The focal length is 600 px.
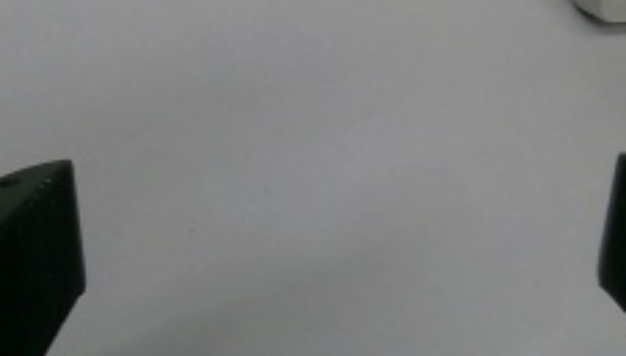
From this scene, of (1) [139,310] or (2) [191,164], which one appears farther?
(2) [191,164]

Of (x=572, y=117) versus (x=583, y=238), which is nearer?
(x=583, y=238)

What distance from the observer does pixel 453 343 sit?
5.78 inches

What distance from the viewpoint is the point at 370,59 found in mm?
197

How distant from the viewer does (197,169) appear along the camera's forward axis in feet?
0.527

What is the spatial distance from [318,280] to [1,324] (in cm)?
8.7

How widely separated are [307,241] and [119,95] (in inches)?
2.72

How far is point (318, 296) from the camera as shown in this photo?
14.7 cm

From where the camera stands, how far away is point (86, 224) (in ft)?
0.479

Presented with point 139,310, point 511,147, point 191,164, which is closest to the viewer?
point 139,310

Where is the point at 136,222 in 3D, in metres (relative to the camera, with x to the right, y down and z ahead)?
(-0.044, 0.011, 0.149)

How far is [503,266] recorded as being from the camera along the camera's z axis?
0.531ft

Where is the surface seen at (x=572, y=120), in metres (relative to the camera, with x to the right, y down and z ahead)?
(0.084, -0.019, 0.198)

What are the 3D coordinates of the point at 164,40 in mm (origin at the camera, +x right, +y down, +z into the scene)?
(-47, -44, 185)

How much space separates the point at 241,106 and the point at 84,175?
4.9cm

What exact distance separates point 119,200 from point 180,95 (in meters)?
0.039

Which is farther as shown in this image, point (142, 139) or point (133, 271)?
point (142, 139)

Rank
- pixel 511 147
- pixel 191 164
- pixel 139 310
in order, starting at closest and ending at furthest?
pixel 139 310 < pixel 191 164 < pixel 511 147

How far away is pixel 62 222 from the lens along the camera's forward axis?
0.285ft

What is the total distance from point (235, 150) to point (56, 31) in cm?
7.0

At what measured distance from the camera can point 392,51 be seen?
0.660ft

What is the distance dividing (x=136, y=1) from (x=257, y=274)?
0.104m

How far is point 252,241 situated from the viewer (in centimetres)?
15.2
